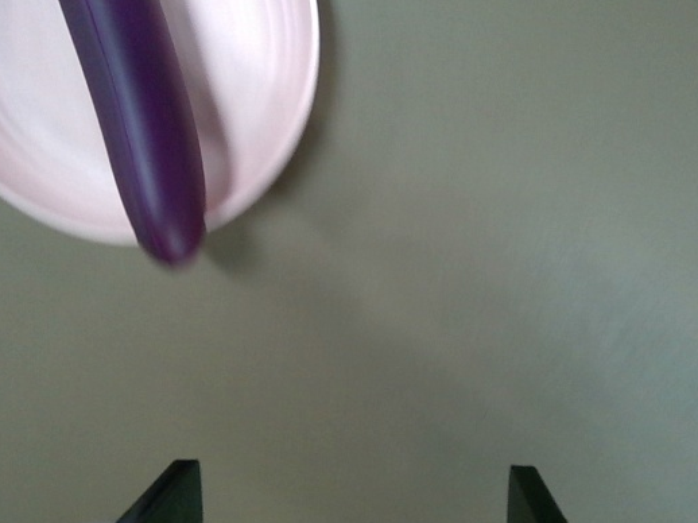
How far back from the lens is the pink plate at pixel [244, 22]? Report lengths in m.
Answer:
0.252 metres.
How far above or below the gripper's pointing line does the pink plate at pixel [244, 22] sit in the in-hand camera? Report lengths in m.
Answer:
Up: 0.187 metres.
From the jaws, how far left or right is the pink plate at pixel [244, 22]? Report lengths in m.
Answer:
Left: 0.060 metres.
